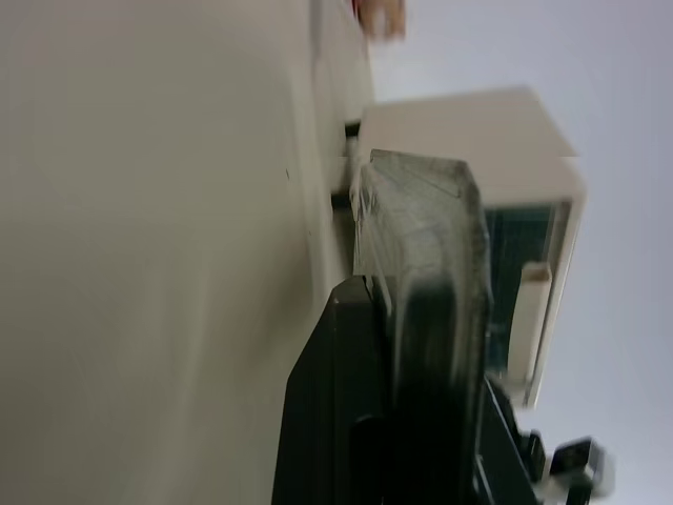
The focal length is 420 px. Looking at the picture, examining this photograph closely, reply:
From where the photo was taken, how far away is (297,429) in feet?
0.20

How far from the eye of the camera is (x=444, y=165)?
0.07 meters

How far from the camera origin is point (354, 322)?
0.07 m

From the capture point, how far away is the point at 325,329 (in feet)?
0.24
